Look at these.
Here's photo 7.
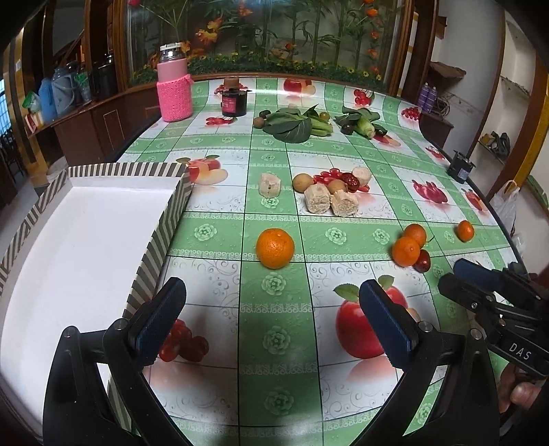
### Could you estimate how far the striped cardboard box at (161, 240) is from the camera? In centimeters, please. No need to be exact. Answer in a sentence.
It's about 16 centimeters away.

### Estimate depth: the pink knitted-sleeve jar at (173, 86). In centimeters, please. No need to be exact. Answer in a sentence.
The camera is 34 centimeters from the pink knitted-sleeve jar at (173, 86).

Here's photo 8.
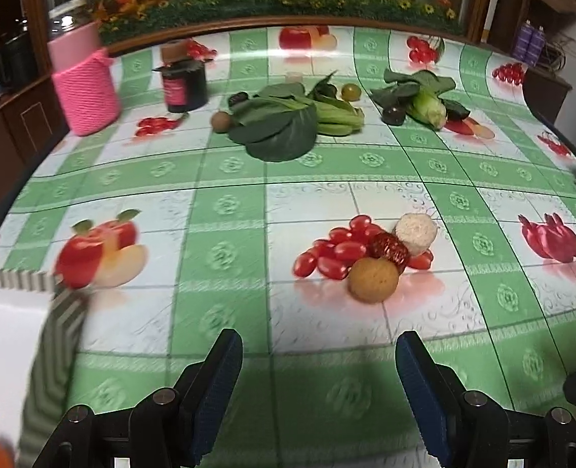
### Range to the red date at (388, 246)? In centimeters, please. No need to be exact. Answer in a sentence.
It's roughly 19 centimeters from the lens.

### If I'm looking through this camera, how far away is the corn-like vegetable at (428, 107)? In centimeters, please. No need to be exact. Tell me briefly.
32 centimeters.

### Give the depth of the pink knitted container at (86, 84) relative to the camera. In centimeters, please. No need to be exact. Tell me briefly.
Roughly 30 centimeters from the viewpoint.

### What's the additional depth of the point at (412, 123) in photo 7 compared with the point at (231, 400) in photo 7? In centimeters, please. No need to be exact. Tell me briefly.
Close to 43 centimeters.

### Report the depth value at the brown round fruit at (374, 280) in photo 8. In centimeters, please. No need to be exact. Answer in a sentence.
Its depth is about 16 centimeters.

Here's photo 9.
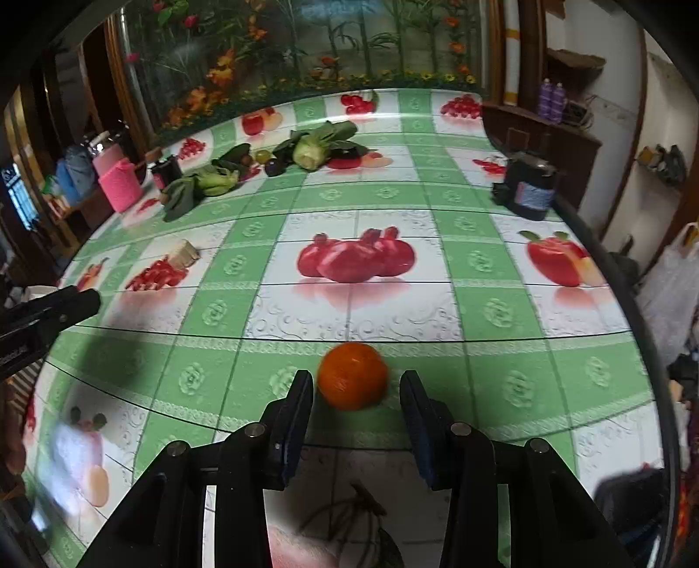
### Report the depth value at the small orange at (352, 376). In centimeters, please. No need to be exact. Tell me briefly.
11 centimeters.

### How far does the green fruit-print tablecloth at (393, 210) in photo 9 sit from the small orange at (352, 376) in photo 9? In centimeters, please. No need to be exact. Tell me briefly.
Straight line: 18 centimeters.

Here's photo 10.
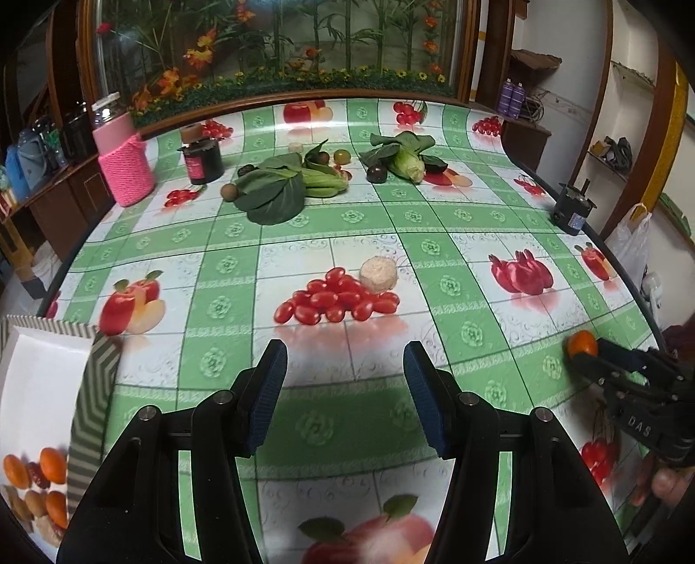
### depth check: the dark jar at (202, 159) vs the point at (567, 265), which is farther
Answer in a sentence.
The dark jar at (202, 159) is the farther one.

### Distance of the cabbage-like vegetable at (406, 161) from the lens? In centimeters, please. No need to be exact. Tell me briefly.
Roughly 33 centimeters.

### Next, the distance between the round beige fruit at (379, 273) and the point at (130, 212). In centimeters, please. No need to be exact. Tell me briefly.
About 38 centimeters.

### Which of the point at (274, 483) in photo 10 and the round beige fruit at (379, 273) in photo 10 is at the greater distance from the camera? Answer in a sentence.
The round beige fruit at (379, 273) in photo 10 is farther.

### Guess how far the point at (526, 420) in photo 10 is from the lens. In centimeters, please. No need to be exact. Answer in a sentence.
I'd say 7 centimeters.

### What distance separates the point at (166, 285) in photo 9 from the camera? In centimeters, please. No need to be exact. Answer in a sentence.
It's 21 centimeters away.

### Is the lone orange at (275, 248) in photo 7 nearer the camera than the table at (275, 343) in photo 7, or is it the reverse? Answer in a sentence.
It's the table.

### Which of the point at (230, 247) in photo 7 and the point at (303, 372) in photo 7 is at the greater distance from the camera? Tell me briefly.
The point at (230, 247) in photo 7, by depth.

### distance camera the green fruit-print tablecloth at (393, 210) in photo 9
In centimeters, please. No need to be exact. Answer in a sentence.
The camera is 24 centimeters from the green fruit-print tablecloth at (393, 210) in photo 9.

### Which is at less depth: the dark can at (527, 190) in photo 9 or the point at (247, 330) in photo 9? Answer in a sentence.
That would be the point at (247, 330) in photo 9.

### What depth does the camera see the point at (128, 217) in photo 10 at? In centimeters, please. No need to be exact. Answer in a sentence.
I'd say 30 centimeters.

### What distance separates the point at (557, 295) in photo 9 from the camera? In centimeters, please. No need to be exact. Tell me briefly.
About 16 centimeters from the camera.

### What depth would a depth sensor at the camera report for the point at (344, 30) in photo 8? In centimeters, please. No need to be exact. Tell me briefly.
Maybe 42 centimeters.

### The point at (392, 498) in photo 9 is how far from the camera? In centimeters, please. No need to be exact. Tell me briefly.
10 centimeters, roughly.

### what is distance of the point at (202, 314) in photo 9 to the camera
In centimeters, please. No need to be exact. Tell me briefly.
Estimated at 18 centimeters.

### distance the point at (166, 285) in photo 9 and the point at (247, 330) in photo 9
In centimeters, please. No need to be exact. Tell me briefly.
Best guess: 12 centimeters.

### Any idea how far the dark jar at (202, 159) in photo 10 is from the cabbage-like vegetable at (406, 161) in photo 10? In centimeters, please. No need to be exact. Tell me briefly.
Roughly 29 centimeters in a straight line.

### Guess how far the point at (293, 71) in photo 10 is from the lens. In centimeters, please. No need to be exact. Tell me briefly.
Estimated at 89 centimeters.

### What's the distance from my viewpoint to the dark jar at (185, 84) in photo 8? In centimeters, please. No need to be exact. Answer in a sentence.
It's roughly 33 centimeters from the lens.

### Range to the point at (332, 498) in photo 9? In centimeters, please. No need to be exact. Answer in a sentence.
That's 10 centimeters.

